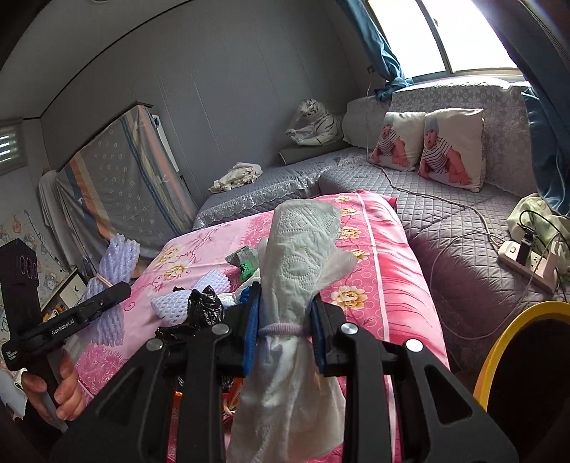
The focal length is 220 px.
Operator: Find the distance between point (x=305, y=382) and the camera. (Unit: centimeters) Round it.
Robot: The distance from the camera to point (x=305, y=382) is 8 centimeters.
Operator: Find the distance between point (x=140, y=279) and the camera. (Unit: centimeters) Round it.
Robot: The distance from the camera to point (x=140, y=279) is 58 centimeters.
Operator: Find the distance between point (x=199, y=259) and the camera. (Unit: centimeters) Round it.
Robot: The distance from the camera to point (x=199, y=259) is 55 centimeters.
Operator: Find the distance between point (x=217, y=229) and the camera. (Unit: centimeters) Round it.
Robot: The distance from the camera to point (x=217, y=229) is 68 centimeters.
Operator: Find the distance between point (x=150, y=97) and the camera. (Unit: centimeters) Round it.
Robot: The distance from the camera to point (x=150, y=97) is 184 centimeters.
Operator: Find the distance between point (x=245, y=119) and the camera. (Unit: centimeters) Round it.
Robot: The distance from the camera to point (x=245, y=119) is 216 centimeters.
